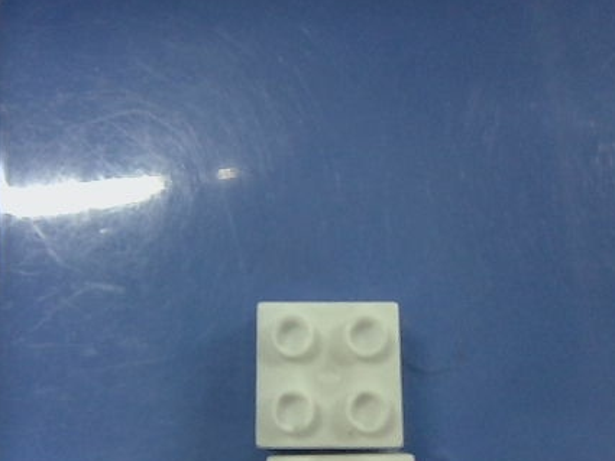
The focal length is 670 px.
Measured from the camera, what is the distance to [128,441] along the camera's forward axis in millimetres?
159

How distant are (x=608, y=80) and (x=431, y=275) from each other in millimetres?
75

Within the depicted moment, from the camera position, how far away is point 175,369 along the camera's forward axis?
6.45 inches

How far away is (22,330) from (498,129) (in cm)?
13.4

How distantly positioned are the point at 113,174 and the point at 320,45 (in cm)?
6.6

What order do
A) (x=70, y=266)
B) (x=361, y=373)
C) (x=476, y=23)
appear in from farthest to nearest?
1. (x=476, y=23)
2. (x=70, y=266)
3. (x=361, y=373)

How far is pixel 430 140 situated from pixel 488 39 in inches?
1.37

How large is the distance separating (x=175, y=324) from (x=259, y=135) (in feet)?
0.180

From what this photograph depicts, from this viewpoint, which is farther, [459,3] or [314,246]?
[459,3]

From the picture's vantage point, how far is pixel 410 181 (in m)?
0.179

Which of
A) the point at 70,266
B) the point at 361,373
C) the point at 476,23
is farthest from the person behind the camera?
the point at 476,23

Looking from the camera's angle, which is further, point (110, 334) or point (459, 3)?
point (459, 3)

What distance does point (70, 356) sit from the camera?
16.4 centimetres

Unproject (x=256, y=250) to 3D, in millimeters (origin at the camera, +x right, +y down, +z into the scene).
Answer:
(-13, 5, 173)

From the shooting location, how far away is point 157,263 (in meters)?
0.171

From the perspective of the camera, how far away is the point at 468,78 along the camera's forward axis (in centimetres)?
18.8

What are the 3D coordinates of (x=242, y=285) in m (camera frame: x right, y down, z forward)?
(-0.017, 0.014, 0.170)

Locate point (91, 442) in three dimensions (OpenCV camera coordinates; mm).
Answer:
(-52, 51, 158)

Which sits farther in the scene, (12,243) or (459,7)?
(459,7)

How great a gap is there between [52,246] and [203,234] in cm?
3.9

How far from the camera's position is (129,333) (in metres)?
0.166

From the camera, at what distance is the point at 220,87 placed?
0.185 metres

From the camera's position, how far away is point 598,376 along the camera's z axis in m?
0.167
